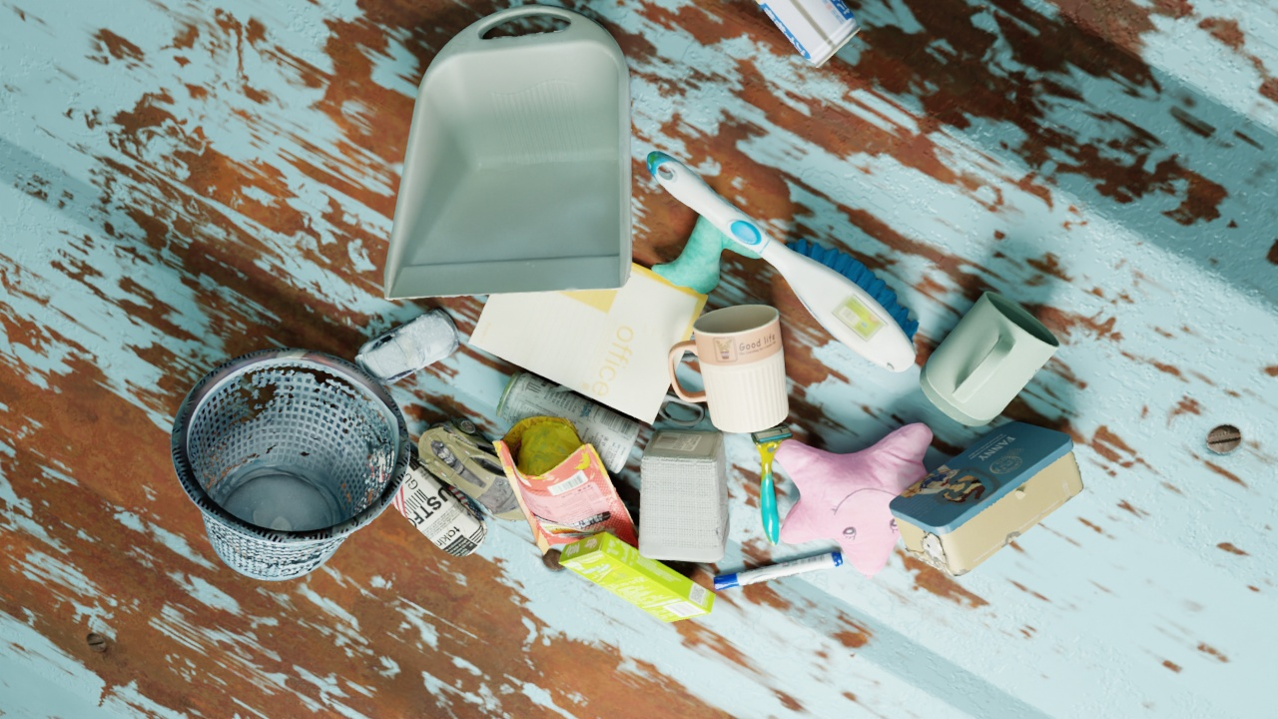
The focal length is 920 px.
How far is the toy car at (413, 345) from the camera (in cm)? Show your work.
Opposite edges: (362, 368), (455, 324)
True span ≈ 11.2 cm
Span in pixels = √((455 − 362)² + (368 − 324)²) = 103 px
Depth = focal length × true span / span in pixels = 920 × 11.2 / 103 = 100.0 cm
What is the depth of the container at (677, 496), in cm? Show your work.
Opposite edges: (683, 430), (683, 562)
True span ≈ 13.9 cm
Span in pixels = 562 − 430 = 132 px
Depth = focal length × true span / span in pixels = 920 × 13.9 / 132 = 96.9 cm
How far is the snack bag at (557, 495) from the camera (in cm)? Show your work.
Opposite edges: (494, 442), (636, 546)
True span ≈ 18.8 cm
Span in pixels = √((636 − 494)² + (546 − 442)²) = 176 px
Depth = focal length × true span / span in pixels = 920 × 18.8 / 176 = 98.3 cm
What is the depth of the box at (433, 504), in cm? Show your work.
Opposite edges: (402, 478), (478, 546)
True span ≈ 11.7 cm
Span in pixels = √((478 − 402)² + (546 − 478)²) = 102 px
Depth = focal length × true span / span in pixels = 920 × 11.7 / 102 = 105.5 cm
